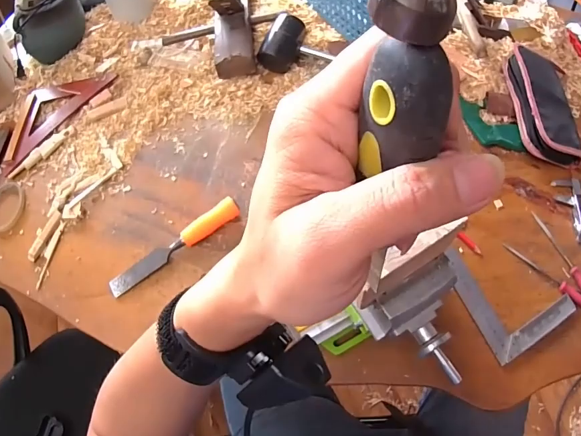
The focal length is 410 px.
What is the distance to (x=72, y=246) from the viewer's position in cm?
52.4

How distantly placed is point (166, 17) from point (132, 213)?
17.16 inches

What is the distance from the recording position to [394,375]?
16.46 inches

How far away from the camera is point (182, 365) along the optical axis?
21.2 cm

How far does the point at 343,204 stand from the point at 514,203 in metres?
0.48

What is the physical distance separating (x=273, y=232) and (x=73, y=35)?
2.590 feet

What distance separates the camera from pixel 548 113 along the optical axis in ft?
1.60

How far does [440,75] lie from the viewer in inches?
4.07

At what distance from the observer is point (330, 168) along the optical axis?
0.14 metres

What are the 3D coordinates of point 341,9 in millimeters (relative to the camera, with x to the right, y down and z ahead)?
(78, -329, 588)

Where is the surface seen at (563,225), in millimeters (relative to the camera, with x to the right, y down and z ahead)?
(377, 20, 480)

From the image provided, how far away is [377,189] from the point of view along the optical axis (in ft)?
0.40

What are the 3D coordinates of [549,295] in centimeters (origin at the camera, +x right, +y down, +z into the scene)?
(32.1, 10.7, 43.7)

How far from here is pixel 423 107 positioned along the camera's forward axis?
10.9 centimetres

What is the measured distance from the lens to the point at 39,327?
2.225 feet
